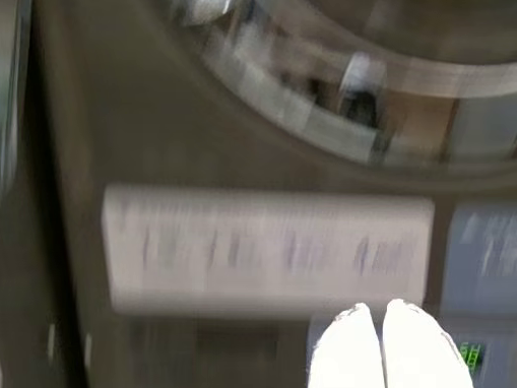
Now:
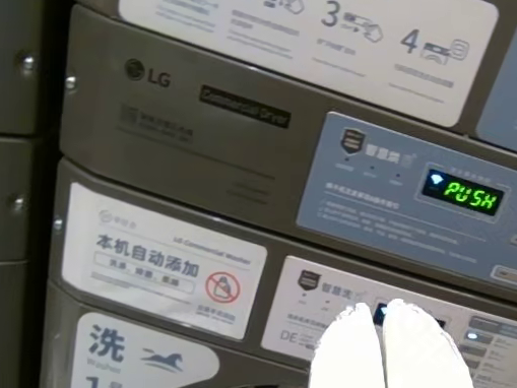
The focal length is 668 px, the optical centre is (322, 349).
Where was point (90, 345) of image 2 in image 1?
out of view
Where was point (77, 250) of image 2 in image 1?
out of view
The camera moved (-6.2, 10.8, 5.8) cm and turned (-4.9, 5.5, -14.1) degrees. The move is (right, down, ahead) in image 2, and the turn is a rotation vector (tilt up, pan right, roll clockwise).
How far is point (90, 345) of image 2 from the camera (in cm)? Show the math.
Match in image 1: out of view, so can't triangulate
Estimated depth ~ 68.9 cm
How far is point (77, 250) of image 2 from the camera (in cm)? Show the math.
Match in image 1: out of view, so can't triangulate
Estimated depth ~ 63.9 cm
